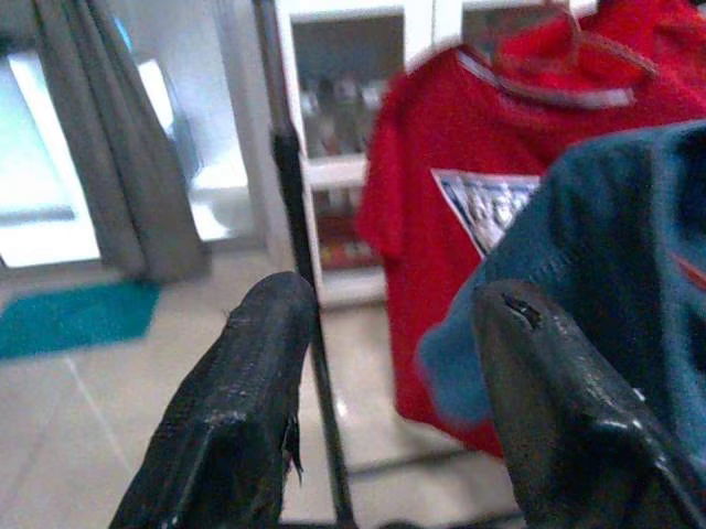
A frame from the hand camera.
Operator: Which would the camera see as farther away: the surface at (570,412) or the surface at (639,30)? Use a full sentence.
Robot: Out of the surface at (570,412) and the surface at (639,30), the one further from the camera is the surface at (639,30).
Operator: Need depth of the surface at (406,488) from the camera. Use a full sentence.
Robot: In camera coordinates, the surface at (406,488) has a depth of 91.0 centimeters.
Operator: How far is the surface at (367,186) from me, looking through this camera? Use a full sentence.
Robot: The surface at (367,186) is at a depth of 65.8 centimeters.
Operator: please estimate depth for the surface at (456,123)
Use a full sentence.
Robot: The camera depth at the surface at (456,123) is 53.8 centimeters.
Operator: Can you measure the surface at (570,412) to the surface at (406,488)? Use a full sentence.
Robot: The direct distance between the surface at (570,412) and the surface at (406,488) works out to 95.2 centimeters.
